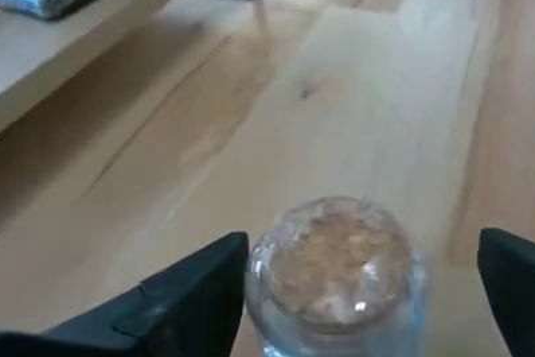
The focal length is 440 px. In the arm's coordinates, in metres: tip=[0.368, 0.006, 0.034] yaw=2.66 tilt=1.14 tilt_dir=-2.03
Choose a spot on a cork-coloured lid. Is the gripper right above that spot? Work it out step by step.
Cork-coloured lid: pixel (334, 249)
Where the gripper would land: (360, 250)
Gap right in the picture: about -0.007 m
Gap up in the picture: about -0.009 m
Picture right, in the arm's axes = (cos(yaw), sin(yaw)) = (cos(2.66), sin(2.66)) = (-0.886, 0.463)
Picture up, in the arm's axes = (-sin(yaw), cos(yaw)) = (-0.463, -0.886)
Move = gap right * picture right + gap up * picture up = -0.007 * (-0.886, 0.463) + (-0.009) * (-0.463, -0.886) = (0.010, 0.005) m
Target = tip + move = (0.368, 0.006) + (0.010, 0.005) = (0.378, 0.011) m
Distance to move = sqrt(0.010^2 + 0.005^2) = 0.011 m
Lined up (within 0.02 m)? 0.011 < 0.02, so yes
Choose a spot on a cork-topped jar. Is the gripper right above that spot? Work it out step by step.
Cork-topped jar: pixel (336, 279)
Where the gripper would land: (360, 250)
Gap right in the picture: about -0.006 m
Gap up in the picture: about -0.017 m
Picture right, in the arm's axes = (cos(yaw), sin(yaw)) = (cos(2.66), sin(2.66)) = (-0.886, 0.463)
Picture up, in the arm's axes = (-sin(yaw), cos(yaw)) = (-0.463, -0.886)
Move = gap right * picture right + gap up * picture up = -0.006 * (-0.886, 0.463) + (-0.017) * (-0.463, -0.886) = (0.013, 0.012) m
Target = tip + move = (0.368, 0.006) + (0.013, 0.012) = (0.381, 0.018) m
Distance to move = sqrt(0.013^2 + 0.012^2) = 0.018 m
Lined up (within 0.02 m)? 0.018 < 0.02, so yes
